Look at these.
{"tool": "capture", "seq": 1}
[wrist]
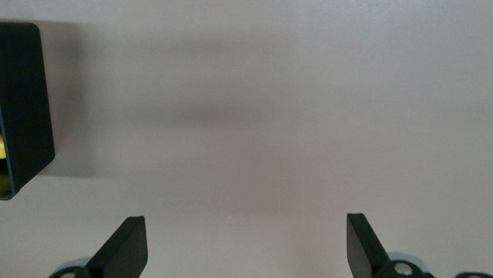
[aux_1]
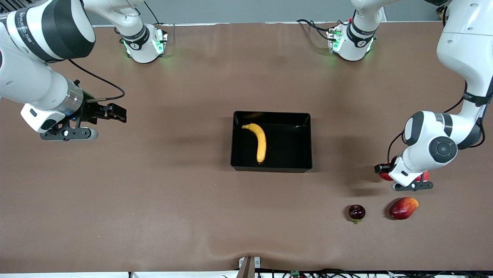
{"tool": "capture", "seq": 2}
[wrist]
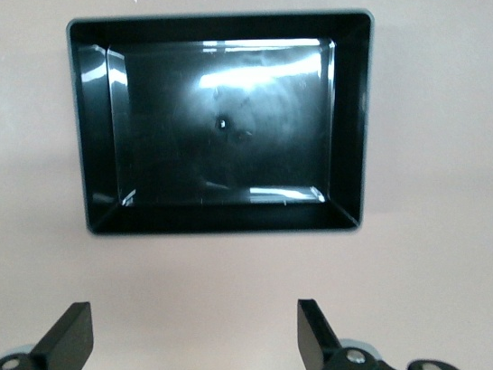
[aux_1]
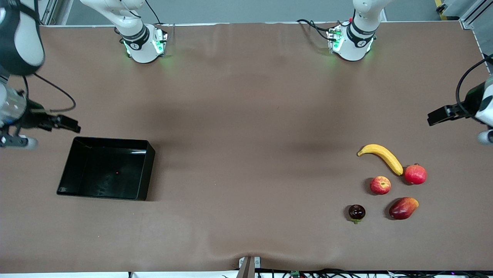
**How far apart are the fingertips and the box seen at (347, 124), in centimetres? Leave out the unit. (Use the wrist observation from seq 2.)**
34.7

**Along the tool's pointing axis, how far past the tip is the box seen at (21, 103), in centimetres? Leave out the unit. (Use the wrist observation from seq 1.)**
30.5

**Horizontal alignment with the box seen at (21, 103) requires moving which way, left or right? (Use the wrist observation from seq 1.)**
left

